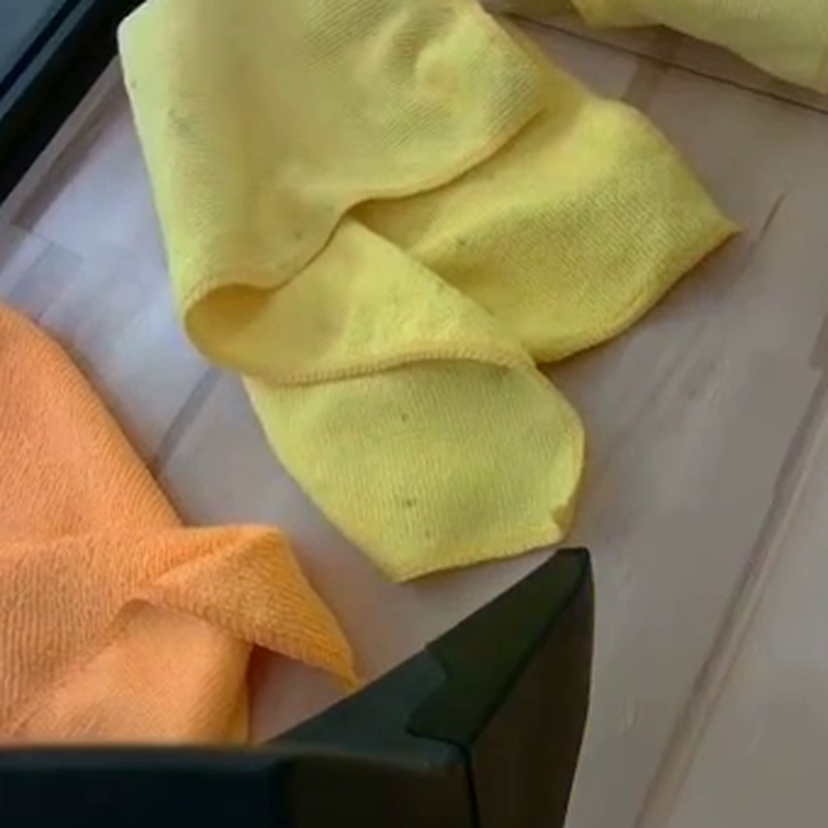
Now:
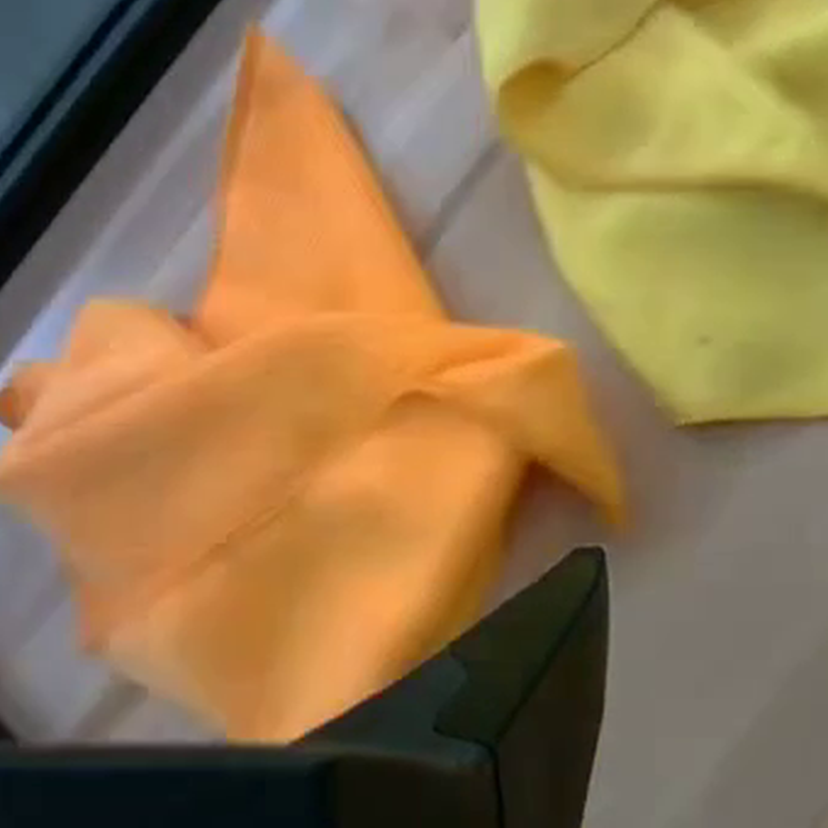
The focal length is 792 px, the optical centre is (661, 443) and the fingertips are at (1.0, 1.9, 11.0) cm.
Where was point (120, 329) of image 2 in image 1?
out of view
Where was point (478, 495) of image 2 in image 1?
[207, 690]
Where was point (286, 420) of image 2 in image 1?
[8, 651]
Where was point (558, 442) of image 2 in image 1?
[278, 622]
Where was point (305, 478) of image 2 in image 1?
[31, 705]
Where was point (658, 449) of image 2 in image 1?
[383, 608]
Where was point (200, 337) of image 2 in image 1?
out of view
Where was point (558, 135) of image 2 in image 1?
[261, 343]
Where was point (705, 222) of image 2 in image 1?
[395, 399]
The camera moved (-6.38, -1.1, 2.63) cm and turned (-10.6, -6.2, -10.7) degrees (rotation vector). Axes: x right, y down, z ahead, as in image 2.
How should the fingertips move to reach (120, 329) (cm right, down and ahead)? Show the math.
Match in image 1: out of view, so can't triangulate
Estimated depth: about 26.2 cm
Right of the camera: about -18.2 cm
Down from the camera: about -3.8 cm
Offset = (right, down, depth) - fingertips = (-18.2, -3.8, 26.2) - (1.0, 1.9, 11.0) = (-19.2, -5.7, 15.2) cm
Between the fingers? no
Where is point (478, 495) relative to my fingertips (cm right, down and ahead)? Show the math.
Match in image 1: (207, 690)
Lens distortion: small
Without the rotation = (207, 690) rotated by (10.6, 6.2, 10.7) degrees = (304, 456)
Parallax in x = 304 - 478 = -174 px
Pixels from centre = 304 - 661 = -357 px
Depth = (focal length * move right - pixels from centre * move ahead) / parallax = (792 * (-6.38) - (-357) * 2.63) / (-174) = (-5052.96 - (-938.91)) / (-174) = -4114.05 / (-174) = 23.6 cm
Right of the camera = (x - centre x) * depth / focal length = (478 - 661) * 23.6 / 792 = -5.5 cm
Down from the camera = (y - centre y) * depth / focal length = (495 - 443) * 23.6 / 792 = 1.5 cm
Offset = (right, down, depth) - fingertips = (-5.5, 1.5, 23.6) - (1.0, 1.9, 11.0) = (-6.5, -0.4, 12.6) cm
Between the fingers? no
